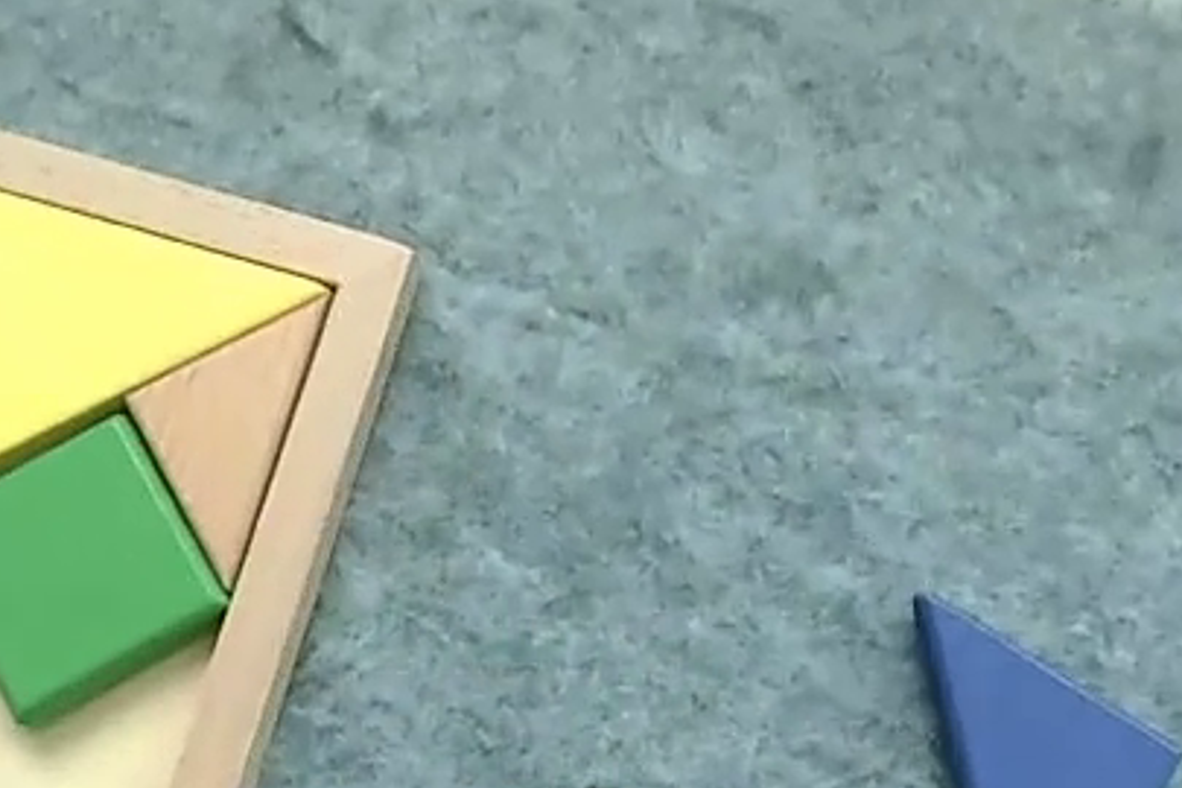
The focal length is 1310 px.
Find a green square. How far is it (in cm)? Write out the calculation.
Pixel: (77, 579)
Edges: (17, 469), (132, 672)
Size in the image = √((132 − 17)² + (672 − 469)²) = 233 px
Actual size ≈ 3.6 cm
Distance from the camera = focal length × actual size / size in the image = 1310 × 3.6 / 233 = 20.2 cm
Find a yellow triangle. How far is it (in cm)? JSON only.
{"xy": [7, 316], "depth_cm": 20.5}
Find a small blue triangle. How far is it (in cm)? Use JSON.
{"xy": [1063, 777], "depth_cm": 20.0}
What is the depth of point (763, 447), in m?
0.216
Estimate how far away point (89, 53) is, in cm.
22.4
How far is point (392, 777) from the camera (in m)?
0.206
